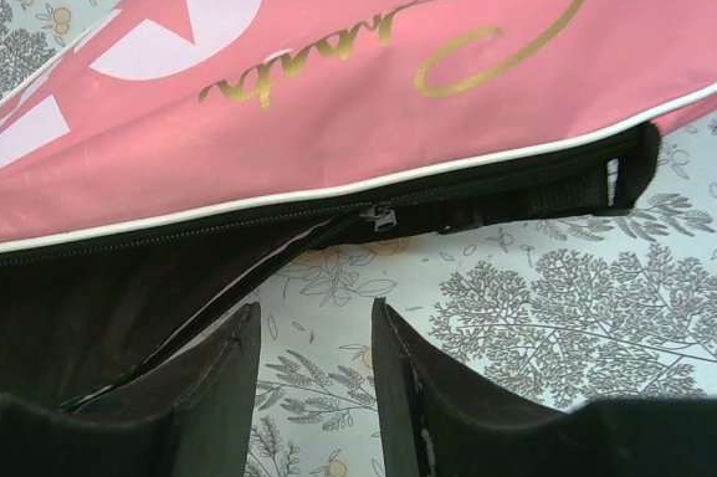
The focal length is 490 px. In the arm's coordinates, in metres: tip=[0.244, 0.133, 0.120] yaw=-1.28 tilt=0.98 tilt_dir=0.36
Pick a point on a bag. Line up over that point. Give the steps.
Bag: at (334, 96)
Where the gripper would land: (339, 310)
Gap right in the image ≈ 0.007 m
Gap up in the image ≈ 0.068 m
Image right, in the arm's axes = (cos(yaw), sin(yaw)) = (cos(-1.28), sin(-1.28)) = (0.287, -0.958)
Image up, in the arm's axes = (-sin(yaw), cos(yaw)) = (0.958, 0.287)
Move = gap right · image right + gap up · image up = 0.007 · (0.287, -0.958) + 0.068 · (0.958, 0.287) = (0.067, 0.013) m
New position = tip + move = (0.244, 0.133) + (0.067, 0.013) = (0.311, 0.146) m
Distance to move = √(0.067² + 0.013²) = 0.068 m
Lined up before the move (within 0.02 m)? 0.068 ≥ 0.02, so no
